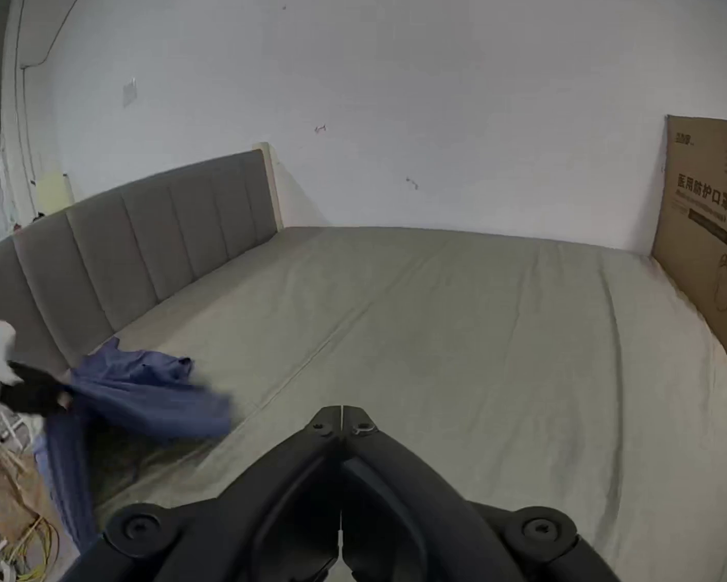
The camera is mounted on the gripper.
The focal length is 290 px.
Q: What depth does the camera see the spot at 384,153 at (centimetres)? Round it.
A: About 94 cm.
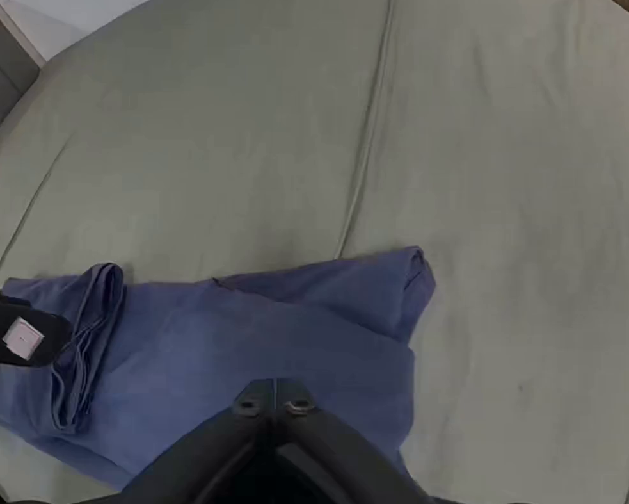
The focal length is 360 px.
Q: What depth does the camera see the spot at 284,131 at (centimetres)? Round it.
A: About 34 cm.
